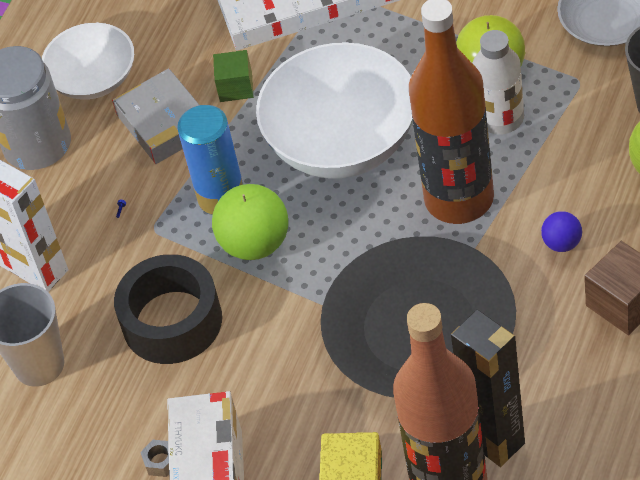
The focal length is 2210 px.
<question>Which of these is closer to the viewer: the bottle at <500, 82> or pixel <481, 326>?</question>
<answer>Pixel <481, 326></answer>
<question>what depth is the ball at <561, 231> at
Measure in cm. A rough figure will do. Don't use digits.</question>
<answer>Two hundred twenty-nine centimetres</answer>
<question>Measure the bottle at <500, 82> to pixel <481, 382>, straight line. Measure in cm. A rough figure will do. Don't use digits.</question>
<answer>Forty-two centimetres</answer>
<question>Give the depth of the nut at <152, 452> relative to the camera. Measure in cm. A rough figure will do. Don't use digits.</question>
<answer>Two hundred twenty-three centimetres</answer>
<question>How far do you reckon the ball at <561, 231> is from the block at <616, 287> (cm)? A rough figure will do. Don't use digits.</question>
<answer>Ten centimetres</answer>
